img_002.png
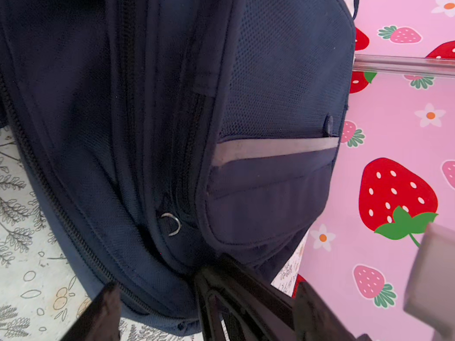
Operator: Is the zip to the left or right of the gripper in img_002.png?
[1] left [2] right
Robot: [1] left
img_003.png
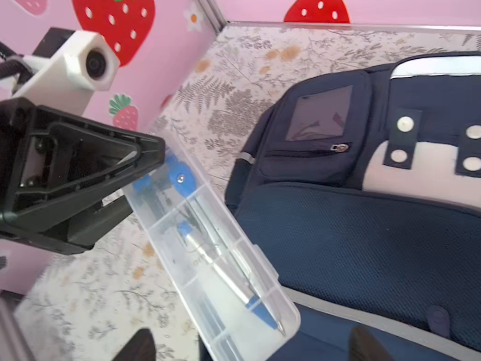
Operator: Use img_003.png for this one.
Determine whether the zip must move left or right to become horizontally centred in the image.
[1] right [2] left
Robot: [2] left
